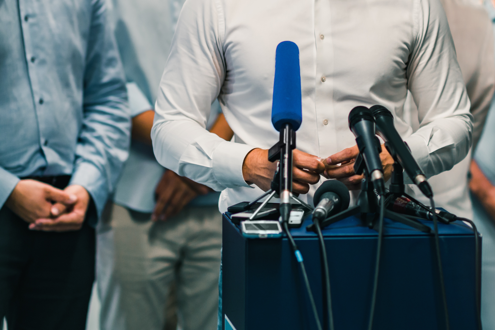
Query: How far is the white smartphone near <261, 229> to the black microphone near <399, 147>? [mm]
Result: They're about 312 millimeters apart.
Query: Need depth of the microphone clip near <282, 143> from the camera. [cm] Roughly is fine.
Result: Close to 106 centimeters.
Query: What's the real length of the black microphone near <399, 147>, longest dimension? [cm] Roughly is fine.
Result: Estimated 21 centimeters.
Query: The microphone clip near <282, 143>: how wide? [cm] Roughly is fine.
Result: 3 centimeters, roughly.
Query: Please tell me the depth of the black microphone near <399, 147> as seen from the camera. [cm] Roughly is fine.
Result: Depth: 103 centimeters.
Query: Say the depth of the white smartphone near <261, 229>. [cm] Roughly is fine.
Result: Estimated at 99 centimeters.
